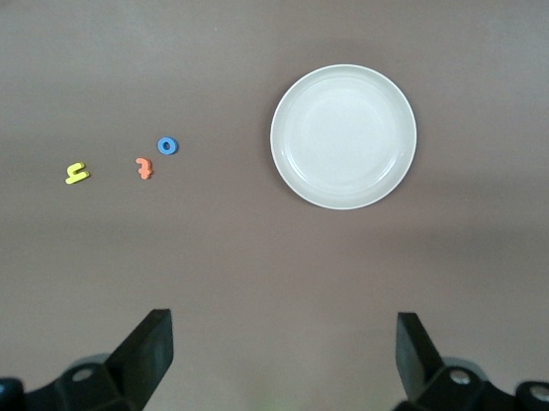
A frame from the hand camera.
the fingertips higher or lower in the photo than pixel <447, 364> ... higher
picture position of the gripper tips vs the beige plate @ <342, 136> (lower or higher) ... lower
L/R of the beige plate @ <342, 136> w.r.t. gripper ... right
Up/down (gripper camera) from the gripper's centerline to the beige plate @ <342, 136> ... up
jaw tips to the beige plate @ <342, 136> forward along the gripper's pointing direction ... 39.0 cm
